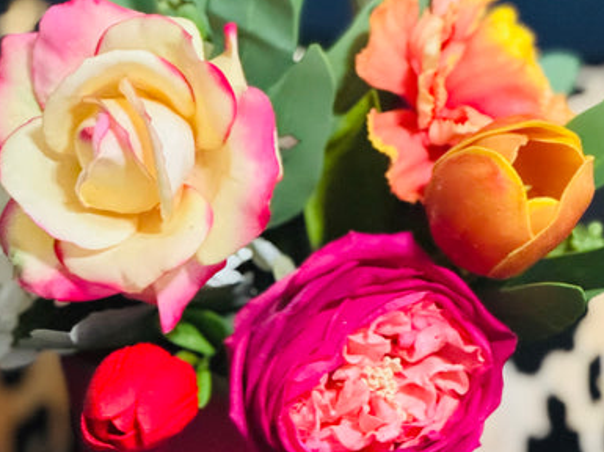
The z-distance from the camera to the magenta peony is 53.3 centimetres.
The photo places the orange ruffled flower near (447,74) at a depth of 56.1 centimetres.
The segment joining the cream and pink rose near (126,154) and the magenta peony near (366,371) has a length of 11.0 centimetres.
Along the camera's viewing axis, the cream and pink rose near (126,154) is 50.7 centimetres out.
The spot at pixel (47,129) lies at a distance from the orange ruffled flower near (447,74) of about 14.6 centimetres.
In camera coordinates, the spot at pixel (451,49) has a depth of 56.4 centimetres.
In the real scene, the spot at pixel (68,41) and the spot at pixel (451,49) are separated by 13.9 centimetres, point to point.
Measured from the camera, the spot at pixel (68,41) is 51.9 centimetres away.
